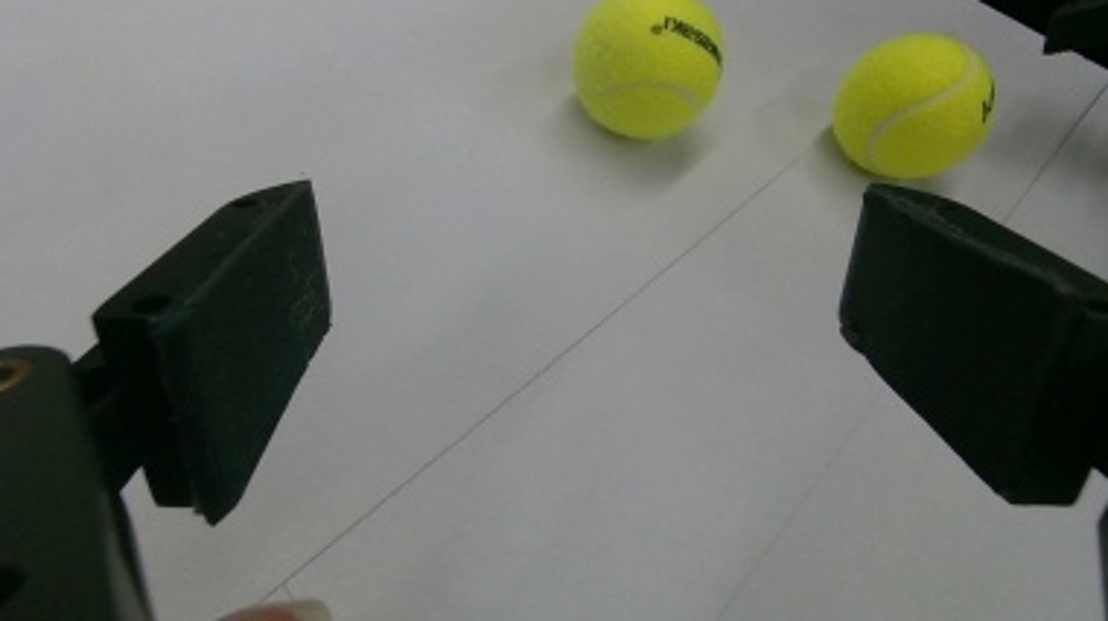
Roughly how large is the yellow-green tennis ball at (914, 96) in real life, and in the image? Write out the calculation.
Physical size ~ 6.2 cm
Endpoints: (914, 36), (914, 176)
Size in pixels = 176 - 36 = 140 px
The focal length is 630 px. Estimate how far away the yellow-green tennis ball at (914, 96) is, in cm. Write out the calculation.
Depth = focal length * physical size / size in pixels = 630 * 6.2 / 140 = 27.9 cm
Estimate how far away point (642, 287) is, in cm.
25.0
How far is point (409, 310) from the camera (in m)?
0.22
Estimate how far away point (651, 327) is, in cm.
23.9
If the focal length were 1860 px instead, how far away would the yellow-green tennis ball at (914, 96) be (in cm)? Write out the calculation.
Depth = focal length * physical size / size in pixels = 1860 * 6.2 / 140 = 82.4 cm
